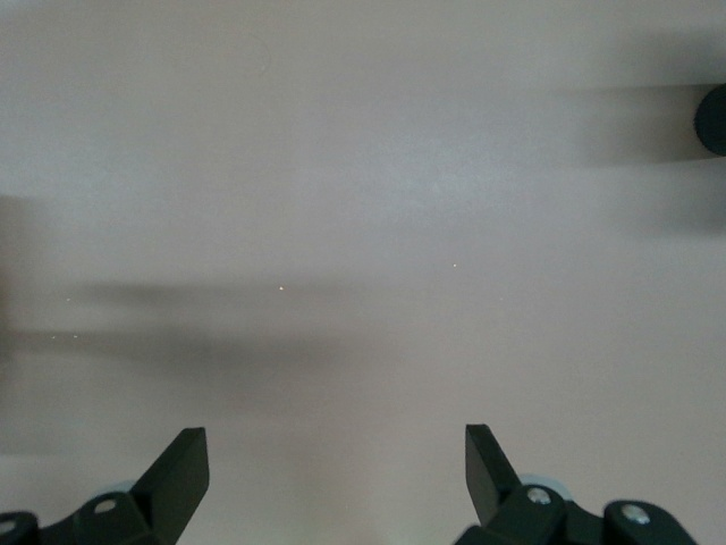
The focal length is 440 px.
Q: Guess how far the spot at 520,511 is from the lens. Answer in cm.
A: 10.2cm.
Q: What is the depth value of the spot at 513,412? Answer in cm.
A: 64.0cm.
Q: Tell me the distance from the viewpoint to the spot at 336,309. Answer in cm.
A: 62.8cm.
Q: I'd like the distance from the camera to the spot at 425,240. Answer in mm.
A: 613mm.
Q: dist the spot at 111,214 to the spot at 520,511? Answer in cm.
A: 66.7cm.
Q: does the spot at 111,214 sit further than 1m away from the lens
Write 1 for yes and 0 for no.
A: 0
